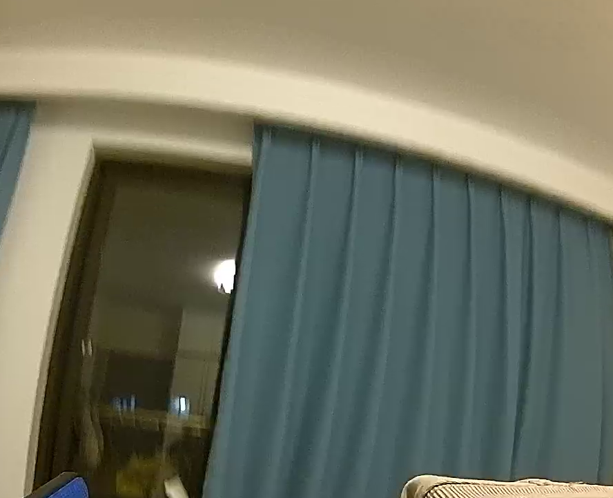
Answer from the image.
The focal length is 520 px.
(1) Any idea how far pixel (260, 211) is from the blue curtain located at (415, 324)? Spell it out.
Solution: two feet
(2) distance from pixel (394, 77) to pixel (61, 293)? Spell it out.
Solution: five feet
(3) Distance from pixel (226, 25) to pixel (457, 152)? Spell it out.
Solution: three feet
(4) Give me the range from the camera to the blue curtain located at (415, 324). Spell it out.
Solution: six feet
